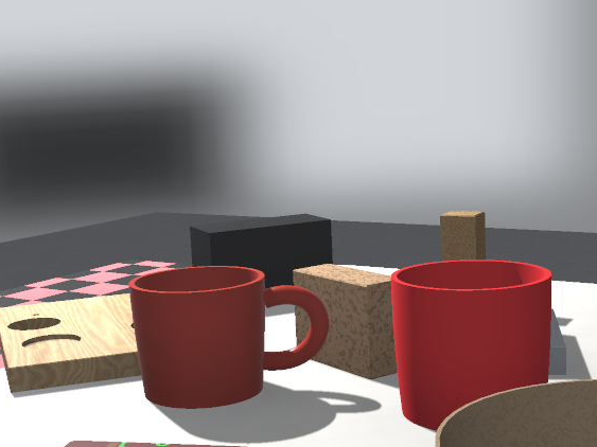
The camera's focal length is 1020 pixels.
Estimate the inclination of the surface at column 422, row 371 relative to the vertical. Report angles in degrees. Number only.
3
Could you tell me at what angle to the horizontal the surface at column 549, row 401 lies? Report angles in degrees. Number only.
77
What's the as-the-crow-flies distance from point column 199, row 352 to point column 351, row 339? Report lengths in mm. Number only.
93
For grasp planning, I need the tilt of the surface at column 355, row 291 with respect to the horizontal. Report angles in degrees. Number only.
90
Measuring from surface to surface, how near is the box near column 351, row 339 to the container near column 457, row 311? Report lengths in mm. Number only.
35
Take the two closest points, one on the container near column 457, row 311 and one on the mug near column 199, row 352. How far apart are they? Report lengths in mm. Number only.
43
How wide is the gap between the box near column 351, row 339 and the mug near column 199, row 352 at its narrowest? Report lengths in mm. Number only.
21
